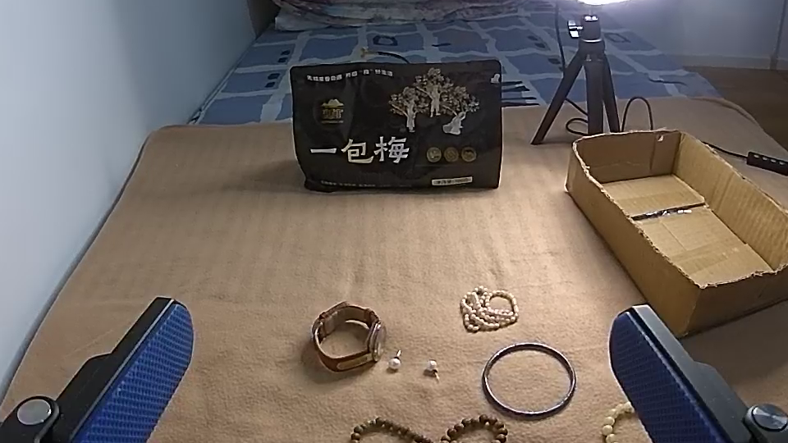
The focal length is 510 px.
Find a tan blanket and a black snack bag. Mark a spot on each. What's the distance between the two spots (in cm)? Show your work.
Tan blanket: pixel (172, 231), depth ~ 52.6 cm
Black snack bag: pixel (377, 124), depth ~ 56.6 cm
Offset across the image ~ 26.0 cm
Depth offset = 56.6 - 52.6 = 4.0 cm
Straight-line distance = sqrt(offset across the image**2 + depth offset**2) = sqrt(26.0**2 + 4.0**2) = 26.3 cm
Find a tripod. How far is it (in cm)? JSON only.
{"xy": [592, 57], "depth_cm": 55.6}
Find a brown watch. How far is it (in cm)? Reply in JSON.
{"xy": [345, 312], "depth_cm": 40.6}
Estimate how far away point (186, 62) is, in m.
0.847
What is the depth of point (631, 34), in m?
1.198
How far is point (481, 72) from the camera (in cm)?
53.9
